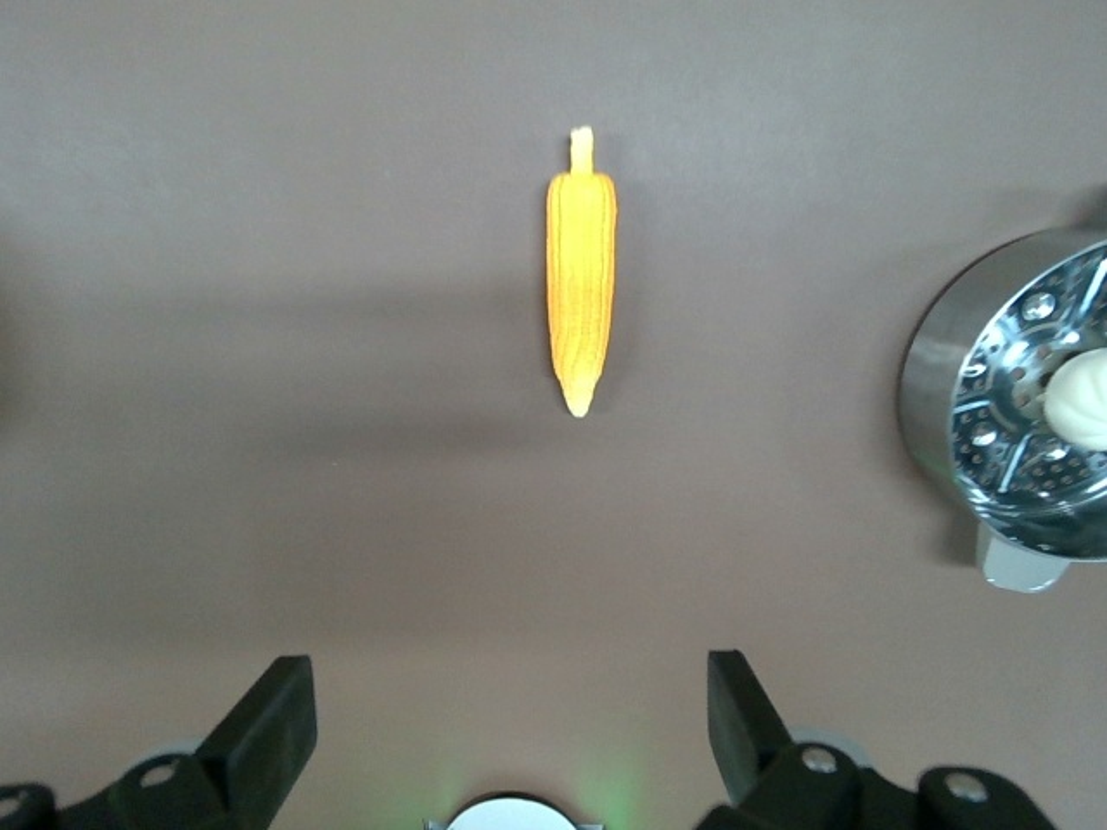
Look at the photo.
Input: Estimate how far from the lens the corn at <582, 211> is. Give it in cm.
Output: It's roughly 46cm from the lens.
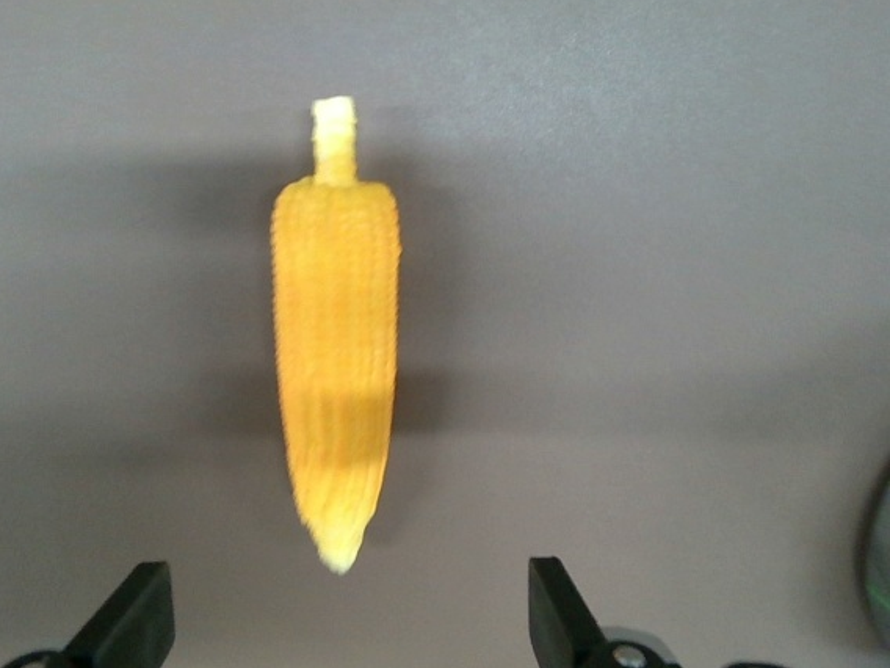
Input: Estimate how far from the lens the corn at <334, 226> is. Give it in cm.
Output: It's roughly 21cm from the lens.
